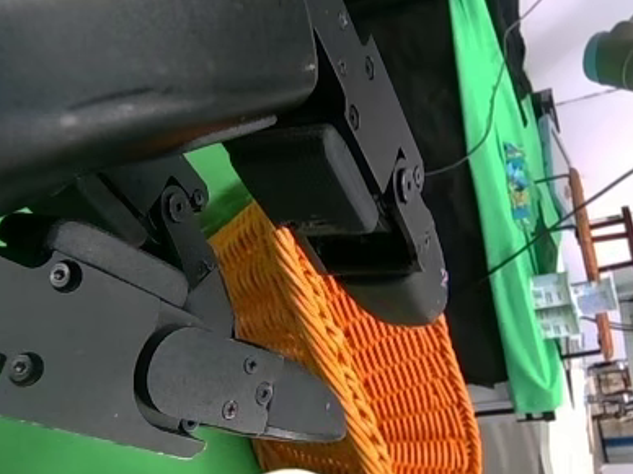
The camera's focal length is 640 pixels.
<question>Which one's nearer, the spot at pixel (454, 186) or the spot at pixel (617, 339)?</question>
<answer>spot at pixel (454, 186)</answer>
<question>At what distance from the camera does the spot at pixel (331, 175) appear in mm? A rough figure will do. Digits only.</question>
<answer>127</answer>
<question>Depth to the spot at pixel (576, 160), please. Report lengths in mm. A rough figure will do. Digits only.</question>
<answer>1835</answer>
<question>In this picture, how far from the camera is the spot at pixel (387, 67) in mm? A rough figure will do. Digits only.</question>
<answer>833</answer>
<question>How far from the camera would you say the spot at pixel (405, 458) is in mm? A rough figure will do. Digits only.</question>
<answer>473</answer>
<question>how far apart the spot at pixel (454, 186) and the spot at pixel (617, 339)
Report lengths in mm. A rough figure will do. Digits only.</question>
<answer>774</answer>
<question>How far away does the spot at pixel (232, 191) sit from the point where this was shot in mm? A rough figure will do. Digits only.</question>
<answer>383</answer>
